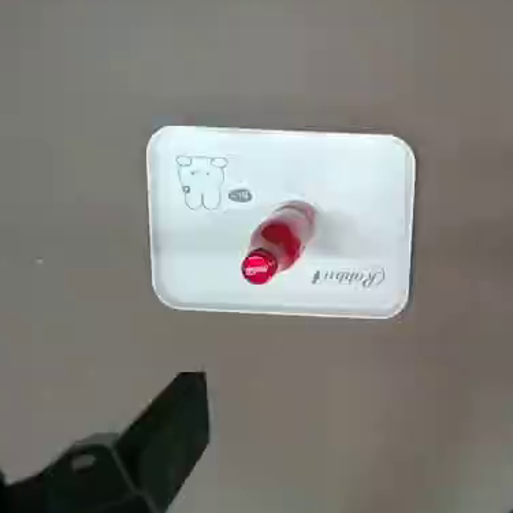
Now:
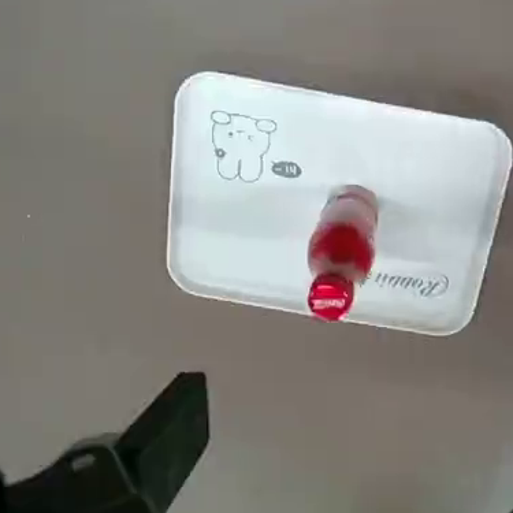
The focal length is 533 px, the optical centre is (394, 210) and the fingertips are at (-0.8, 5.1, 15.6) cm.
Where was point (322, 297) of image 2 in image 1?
[251, 266]
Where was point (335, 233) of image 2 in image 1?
[269, 228]
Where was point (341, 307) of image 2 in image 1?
[265, 271]
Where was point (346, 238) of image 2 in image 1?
[277, 230]
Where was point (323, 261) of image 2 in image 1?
[256, 243]
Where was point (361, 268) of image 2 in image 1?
[289, 250]
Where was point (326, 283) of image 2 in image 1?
[256, 255]
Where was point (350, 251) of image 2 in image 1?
[280, 237]
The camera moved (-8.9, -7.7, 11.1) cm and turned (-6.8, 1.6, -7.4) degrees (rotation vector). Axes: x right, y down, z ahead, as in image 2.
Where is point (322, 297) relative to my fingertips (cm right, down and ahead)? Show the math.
Match in image 1: (251, 266)
Lens distortion: small
With the camera's turn undone = (251, 266) rotated by (6.8, -1.6, 7.4) degrees = (233, 183)
Parallax in y = 183 - 297 = -114 px
Pixels from centre = 183 - 210 = -27 px
Depth = (focal length * move down - pixels from centre * move ahead) / parallax = (533 * (-7.7) - (-27) * 11.1) / (-114) = (-4104.1 - (-299.7)) / (-114) = -3804.4 / (-114) = 33.4 cm
Right of the camera = (x - centre x) * depth / focal length = (322 - 394) * 33.4 / 533 = -4.5 cm
Down from the camera = (y - centre y) * depth / focal length = (297 - 210) * 33.4 / 533 = 5.5 cm
From the fingertips = (right, down, depth) - fingertips = (-4.5, 5.5, 33.4) - (-0.8, 5.1, 15.6) = (-3.7, 0.4, 17.8) cm
Between the fingers? no
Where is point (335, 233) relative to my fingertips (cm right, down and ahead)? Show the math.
Match in image 1: (269, 228)
Lens distortion: small
With the camera's turn undone = (269, 228) rotated by (6.8, -1.6, 7.4) degrees = (255, 147)
Parallax in y = 147 - 233 = -86 px
Pixels from centre = 147 - 210 = -63 px
Depth = (focal length * move down - pixels from centre * move ahead) / parallax = (533 * (-7.7) - (-63) * 11.1) / (-86) = (-4104.1 - (-699.3)) / (-86) = -3404.8 / (-86) = 39.6 cm
Right of the camera = (x - centre x) * depth / focal length = (335 - 394) * 39.6 / 533 = -4.4 cm
Down from the camera = (y - centre y) * depth / focal length = (233 - 210) * 39.6 / 533 = 1.7 cm
From the fingertips = (right, down, depth) - fingertips = (-4.4, 1.7, 39.6) - (-0.8, 5.1, 15.6) = (-3.6, -3.4, 24.0) cm
Between the fingers? no
